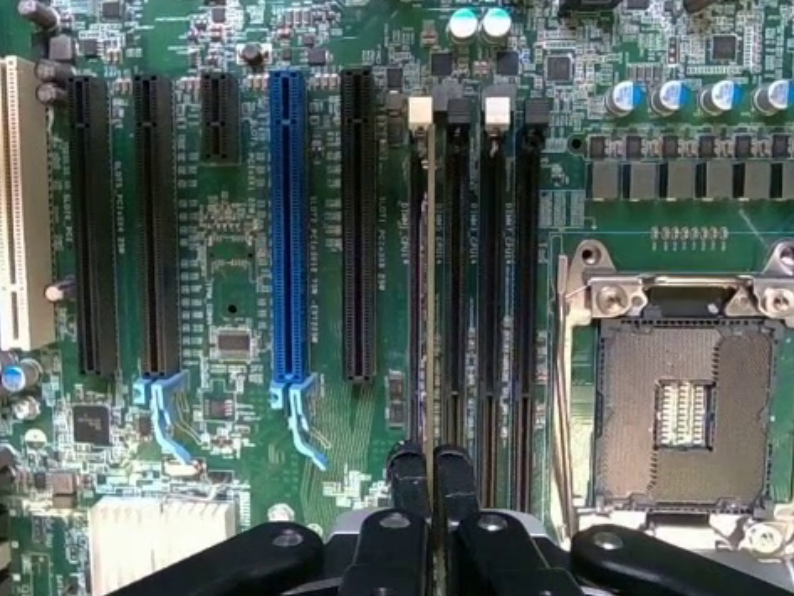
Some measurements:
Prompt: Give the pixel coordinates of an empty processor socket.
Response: [684, 407]

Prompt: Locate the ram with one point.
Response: [423, 284]

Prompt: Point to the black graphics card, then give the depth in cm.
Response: no black graphics card in this image

